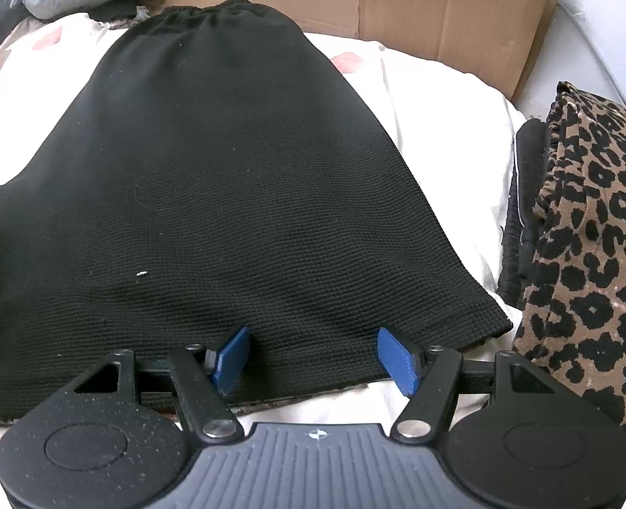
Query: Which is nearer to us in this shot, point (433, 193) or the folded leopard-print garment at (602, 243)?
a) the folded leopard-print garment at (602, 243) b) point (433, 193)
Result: a) the folded leopard-print garment at (602, 243)
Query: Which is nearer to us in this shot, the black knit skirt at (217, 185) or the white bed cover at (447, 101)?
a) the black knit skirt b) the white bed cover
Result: a) the black knit skirt
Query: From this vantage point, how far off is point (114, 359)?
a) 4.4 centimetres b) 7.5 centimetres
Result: b) 7.5 centimetres
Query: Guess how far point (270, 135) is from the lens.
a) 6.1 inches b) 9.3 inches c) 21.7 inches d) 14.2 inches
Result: b) 9.3 inches
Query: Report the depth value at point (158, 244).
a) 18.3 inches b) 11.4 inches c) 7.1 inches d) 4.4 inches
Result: c) 7.1 inches
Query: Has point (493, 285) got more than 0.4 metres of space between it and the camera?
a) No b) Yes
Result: a) No
